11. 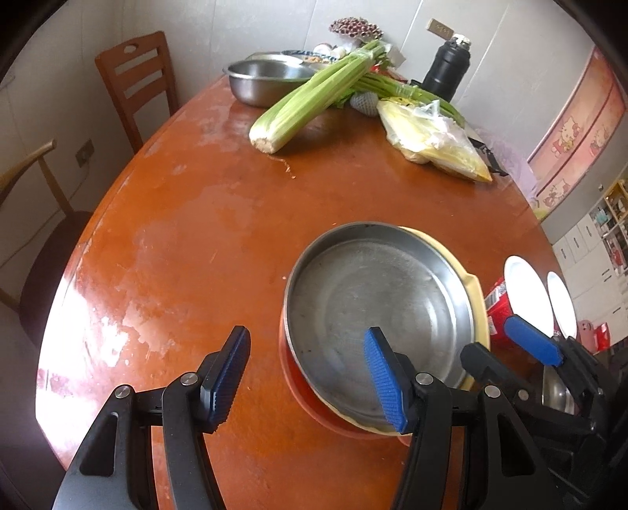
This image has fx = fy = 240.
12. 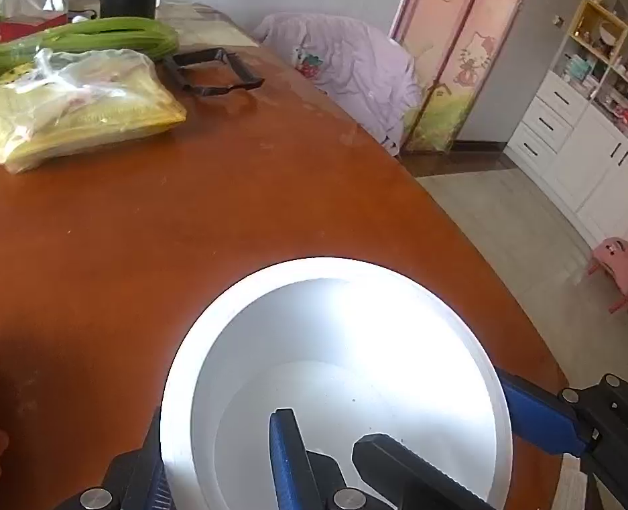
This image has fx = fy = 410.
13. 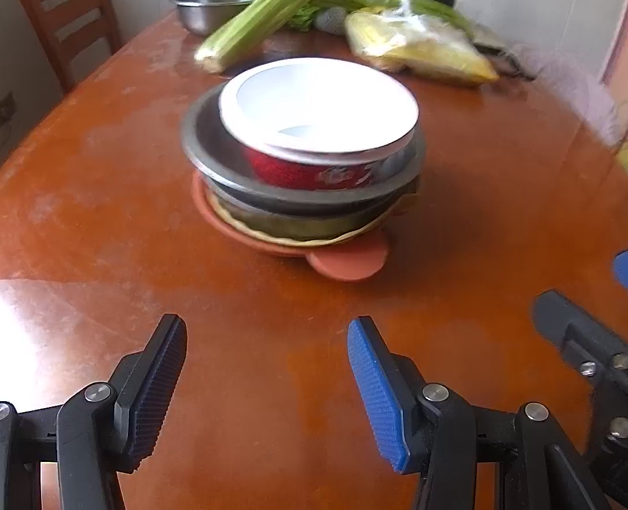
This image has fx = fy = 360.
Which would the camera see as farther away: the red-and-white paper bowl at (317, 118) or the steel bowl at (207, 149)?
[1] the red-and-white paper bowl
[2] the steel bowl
[1]
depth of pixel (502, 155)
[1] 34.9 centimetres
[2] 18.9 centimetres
[1]
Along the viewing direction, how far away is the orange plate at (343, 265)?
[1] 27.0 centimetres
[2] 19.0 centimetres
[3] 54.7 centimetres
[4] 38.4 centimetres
[2]
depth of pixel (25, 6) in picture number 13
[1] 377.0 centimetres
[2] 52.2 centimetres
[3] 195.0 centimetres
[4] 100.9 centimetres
[2]
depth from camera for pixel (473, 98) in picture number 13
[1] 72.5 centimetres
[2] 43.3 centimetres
[2]
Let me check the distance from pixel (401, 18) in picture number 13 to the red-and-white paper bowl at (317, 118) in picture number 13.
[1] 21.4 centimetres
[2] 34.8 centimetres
[2]
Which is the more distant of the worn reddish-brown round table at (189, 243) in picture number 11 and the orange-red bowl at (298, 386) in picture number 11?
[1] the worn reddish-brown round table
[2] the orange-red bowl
[1]
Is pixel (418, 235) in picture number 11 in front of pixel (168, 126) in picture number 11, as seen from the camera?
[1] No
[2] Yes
[2]
